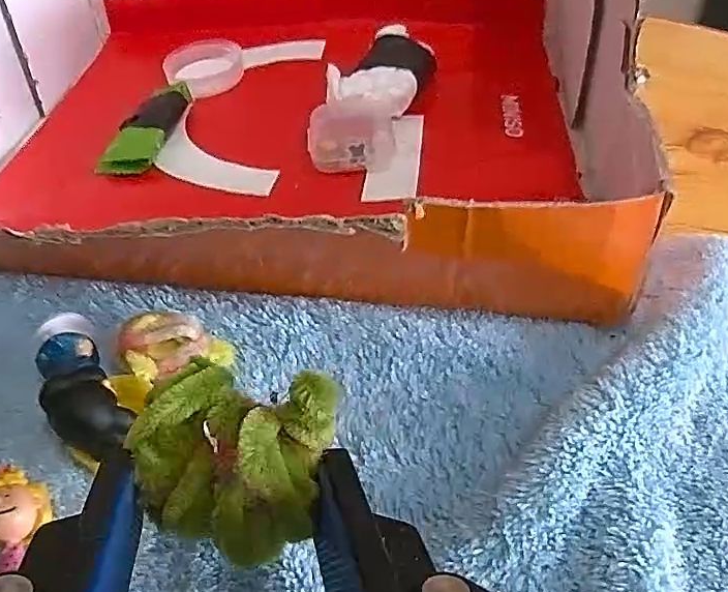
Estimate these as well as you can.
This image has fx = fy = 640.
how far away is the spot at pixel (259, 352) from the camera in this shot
Approx. 177 mm.

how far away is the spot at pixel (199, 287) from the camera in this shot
Approx. 189 mm.

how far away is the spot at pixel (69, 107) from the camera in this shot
Approx. 276 mm.

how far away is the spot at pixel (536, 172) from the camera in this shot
Approx. 226 mm.

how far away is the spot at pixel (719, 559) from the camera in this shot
Approx. 134 mm.

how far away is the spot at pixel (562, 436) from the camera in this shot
Approx. 150 mm.

